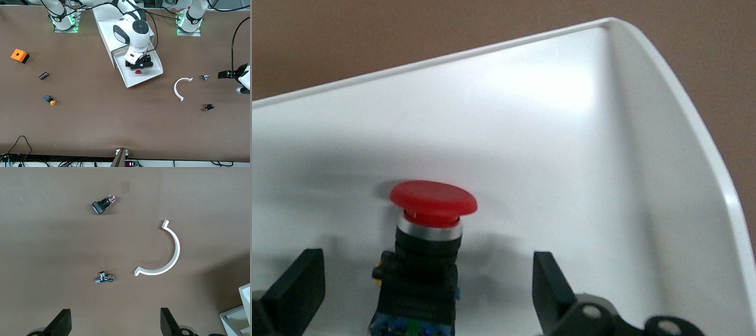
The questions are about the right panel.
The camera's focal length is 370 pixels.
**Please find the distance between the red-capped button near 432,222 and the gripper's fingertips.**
1.8 centimeters, roughly.

